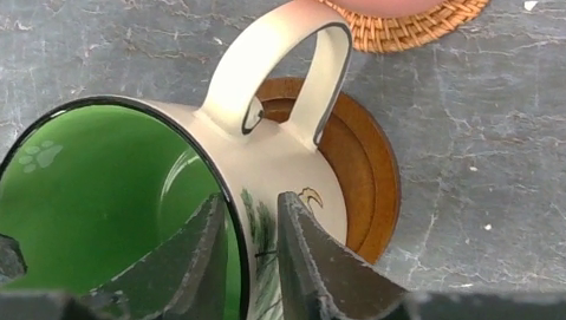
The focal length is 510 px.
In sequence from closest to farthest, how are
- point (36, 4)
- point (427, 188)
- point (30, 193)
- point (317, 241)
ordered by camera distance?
point (317, 241), point (30, 193), point (427, 188), point (36, 4)

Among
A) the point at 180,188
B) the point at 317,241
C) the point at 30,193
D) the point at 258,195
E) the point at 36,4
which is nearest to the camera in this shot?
the point at 317,241

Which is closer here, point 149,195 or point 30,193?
point 30,193

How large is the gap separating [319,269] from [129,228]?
137 mm

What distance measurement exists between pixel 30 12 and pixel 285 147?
224 millimetres

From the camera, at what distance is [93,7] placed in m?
0.300

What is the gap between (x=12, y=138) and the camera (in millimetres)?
326

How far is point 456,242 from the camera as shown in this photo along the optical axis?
9.12 inches

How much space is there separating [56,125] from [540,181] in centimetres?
19.1

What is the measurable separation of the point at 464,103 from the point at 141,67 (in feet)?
0.575

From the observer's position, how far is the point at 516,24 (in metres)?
0.221

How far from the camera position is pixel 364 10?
0.179 metres

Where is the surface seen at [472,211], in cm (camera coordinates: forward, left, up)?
(22.9, -8.3, -2.3)

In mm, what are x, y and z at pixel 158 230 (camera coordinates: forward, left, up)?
(218, 53, -30)

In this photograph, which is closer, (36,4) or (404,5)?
(404,5)

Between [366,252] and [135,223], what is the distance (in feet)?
0.346

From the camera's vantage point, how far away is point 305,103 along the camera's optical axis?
217mm

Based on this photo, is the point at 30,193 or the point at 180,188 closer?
the point at 30,193

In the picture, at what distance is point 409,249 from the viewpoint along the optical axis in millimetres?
239

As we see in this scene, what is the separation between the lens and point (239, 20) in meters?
0.267

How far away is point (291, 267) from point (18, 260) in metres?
0.110

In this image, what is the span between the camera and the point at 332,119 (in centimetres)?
24.0

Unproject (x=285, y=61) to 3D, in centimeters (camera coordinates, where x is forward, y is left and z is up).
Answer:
(25.8, -0.1, 5.0)
